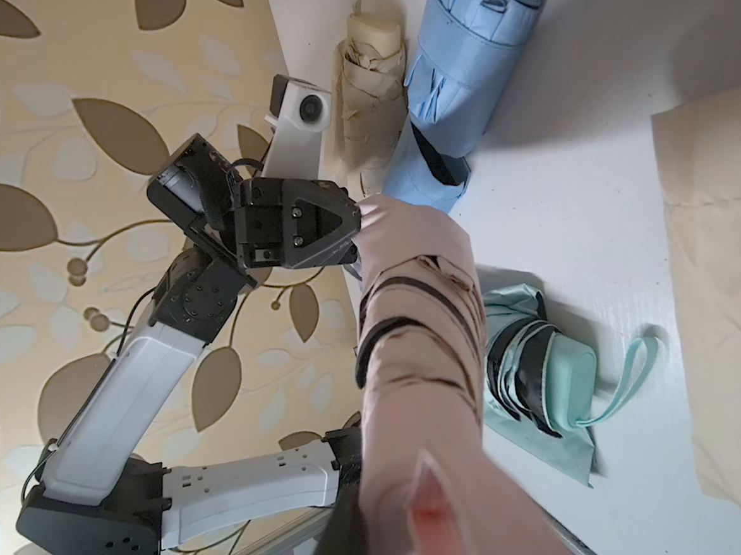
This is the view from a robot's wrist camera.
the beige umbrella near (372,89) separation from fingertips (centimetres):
33.7
